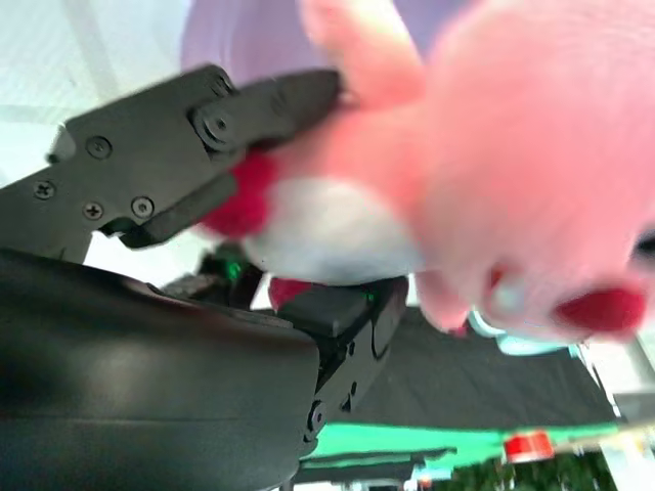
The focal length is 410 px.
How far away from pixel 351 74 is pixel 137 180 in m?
0.06

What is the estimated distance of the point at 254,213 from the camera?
104mm

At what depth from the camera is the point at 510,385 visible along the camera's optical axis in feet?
2.69

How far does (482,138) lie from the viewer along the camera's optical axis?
8.4 cm

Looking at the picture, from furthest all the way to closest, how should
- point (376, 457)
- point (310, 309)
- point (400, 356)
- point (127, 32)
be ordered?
point (376, 457) → point (400, 356) → point (127, 32) → point (310, 309)

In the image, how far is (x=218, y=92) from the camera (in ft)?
0.28

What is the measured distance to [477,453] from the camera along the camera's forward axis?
3.233 ft

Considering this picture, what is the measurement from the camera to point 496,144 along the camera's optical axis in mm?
82

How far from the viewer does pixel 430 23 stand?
0.21 metres

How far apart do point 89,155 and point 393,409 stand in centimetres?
78.7

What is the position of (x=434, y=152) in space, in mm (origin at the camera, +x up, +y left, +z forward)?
(22, -24, 93)

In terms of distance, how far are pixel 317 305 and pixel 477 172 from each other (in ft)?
0.18

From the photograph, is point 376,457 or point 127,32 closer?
point 127,32

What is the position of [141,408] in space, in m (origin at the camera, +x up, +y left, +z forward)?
(-0.023, 0.027, 0.056)

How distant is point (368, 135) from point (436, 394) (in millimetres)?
781

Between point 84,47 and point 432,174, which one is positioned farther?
point 84,47

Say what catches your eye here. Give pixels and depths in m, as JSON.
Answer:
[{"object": "plate", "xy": [235, 41], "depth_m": 0.212}]

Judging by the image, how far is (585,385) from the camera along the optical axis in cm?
85.2
